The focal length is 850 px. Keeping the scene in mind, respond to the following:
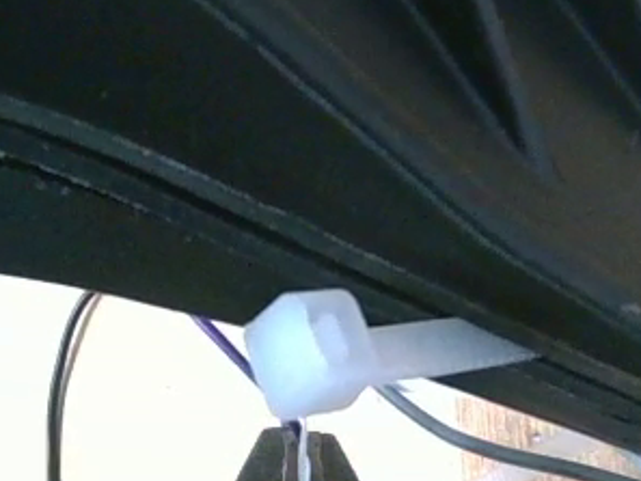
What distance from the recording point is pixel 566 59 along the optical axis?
83 mm

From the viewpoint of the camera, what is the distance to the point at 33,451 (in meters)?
0.23

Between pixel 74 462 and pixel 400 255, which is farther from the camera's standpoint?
pixel 74 462

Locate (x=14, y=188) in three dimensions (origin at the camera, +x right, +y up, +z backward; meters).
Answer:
(-0.024, 0.004, -0.066)

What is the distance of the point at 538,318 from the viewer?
0.07 meters

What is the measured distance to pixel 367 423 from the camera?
184mm

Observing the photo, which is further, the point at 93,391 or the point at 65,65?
the point at 93,391

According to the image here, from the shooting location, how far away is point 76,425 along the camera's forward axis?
0.23m

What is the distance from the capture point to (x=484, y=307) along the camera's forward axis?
70 mm

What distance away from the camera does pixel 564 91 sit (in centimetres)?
8.0

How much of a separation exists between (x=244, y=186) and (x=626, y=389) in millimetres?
40

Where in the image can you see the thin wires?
(581, 475)

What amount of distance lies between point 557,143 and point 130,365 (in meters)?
0.17

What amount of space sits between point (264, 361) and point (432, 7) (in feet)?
0.11

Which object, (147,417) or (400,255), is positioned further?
(147,417)

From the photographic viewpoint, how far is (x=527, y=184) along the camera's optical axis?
0.226ft

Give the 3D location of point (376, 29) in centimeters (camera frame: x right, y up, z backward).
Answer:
(0.4, 1.7, -7.0)
